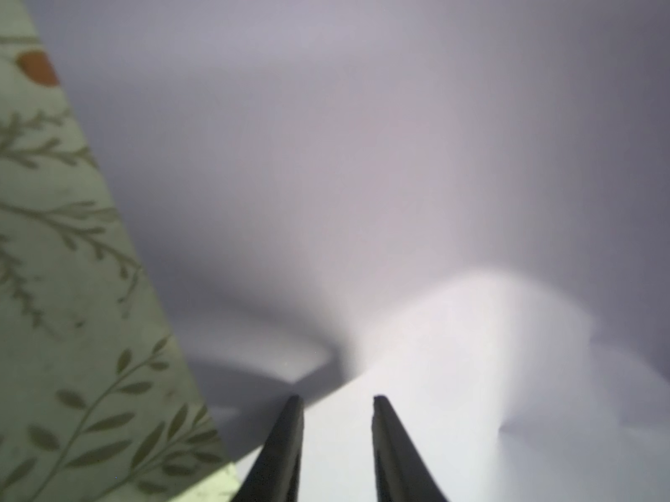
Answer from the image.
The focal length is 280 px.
### Distance between pixel x=32, y=344 and pixel x=283, y=144 please
1. 7 cm 2. 2 cm 3. 15 cm 4. 4 cm
1. 7 cm

### Distance between pixel x=352, y=297 and pixel x=353, y=188 please
1. 2 cm 2. 4 cm
2. 4 cm

### Distance between pixel x=331, y=326 and pixel x=403, y=105 please
1. 2 cm 2. 13 cm 3. 7 cm 4. 4 cm
3. 7 cm

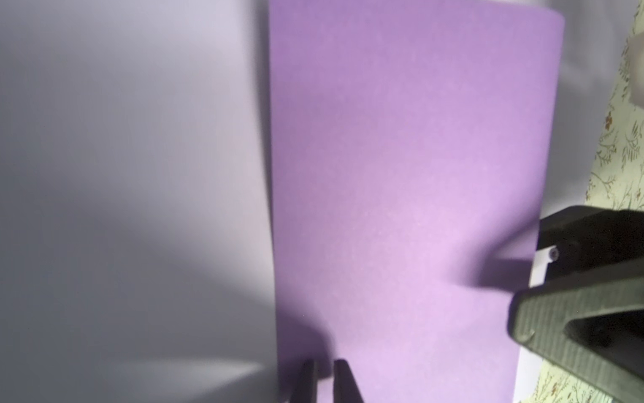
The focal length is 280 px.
### Distance between pixel x=530, y=14 and pixel x=446, y=304 please
1. 9 cm 2. 5 cm
1. 9 cm

### Distance between pixel x=144, y=206 and pixel x=534, y=154 please
1. 6 cm 2. 12 cm 3. 1 cm 4. 3 cm
2. 12 cm

### Distance between pixel x=405, y=239 and pixel x=0, y=282 please
1. 10 cm 2. 15 cm
1. 10 cm

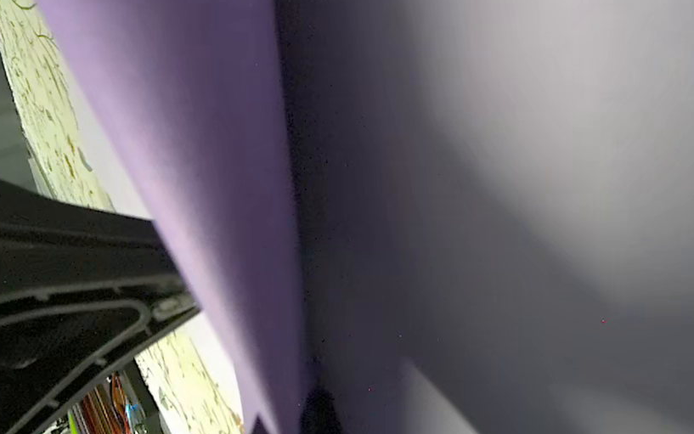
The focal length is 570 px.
### Distance between pixel x=322, y=199 and pixel x=158, y=390 please
1. 59 cm 2. 107 cm 3. 194 cm 4. 33 cm
4. 33 cm

### Distance between pixel x=87, y=335 and pixel x=38, y=267 please
1. 1 cm 2. 3 cm
2. 3 cm

### Distance between pixel x=341, y=369 and pixel x=70, y=374 please
1. 6 cm 2. 4 cm
1. 6 cm

